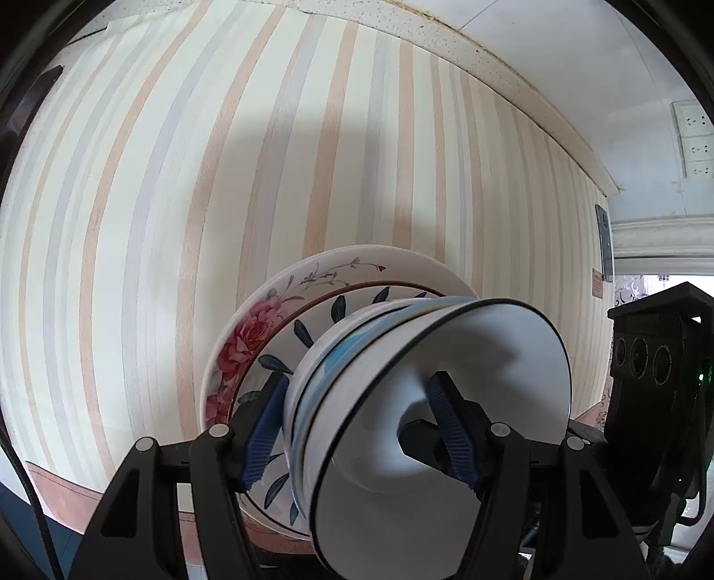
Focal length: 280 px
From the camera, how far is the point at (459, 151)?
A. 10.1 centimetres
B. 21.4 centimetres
B

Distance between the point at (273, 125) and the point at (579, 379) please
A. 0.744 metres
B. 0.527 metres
B

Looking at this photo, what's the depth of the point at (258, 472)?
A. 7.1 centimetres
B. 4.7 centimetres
A

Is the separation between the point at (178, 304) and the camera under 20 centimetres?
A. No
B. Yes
B

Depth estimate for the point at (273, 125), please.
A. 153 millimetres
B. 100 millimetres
A

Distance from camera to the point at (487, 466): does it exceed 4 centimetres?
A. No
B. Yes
B

